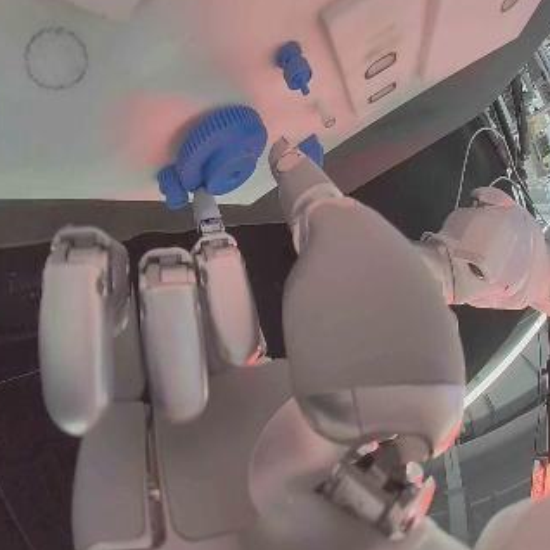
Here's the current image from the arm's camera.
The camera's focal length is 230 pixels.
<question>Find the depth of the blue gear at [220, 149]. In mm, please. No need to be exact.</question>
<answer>124 millimetres</answer>
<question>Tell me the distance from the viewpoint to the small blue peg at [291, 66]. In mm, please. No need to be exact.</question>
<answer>93 millimetres</answer>
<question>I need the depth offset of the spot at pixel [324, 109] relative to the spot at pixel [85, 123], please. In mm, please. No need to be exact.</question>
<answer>72 millimetres</answer>
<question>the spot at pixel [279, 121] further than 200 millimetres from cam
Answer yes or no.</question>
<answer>no</answer>
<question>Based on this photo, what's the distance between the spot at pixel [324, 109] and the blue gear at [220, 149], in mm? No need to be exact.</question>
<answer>82 millimetres</answer>
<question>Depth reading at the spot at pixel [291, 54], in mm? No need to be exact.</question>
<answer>93 millimetres</answer>
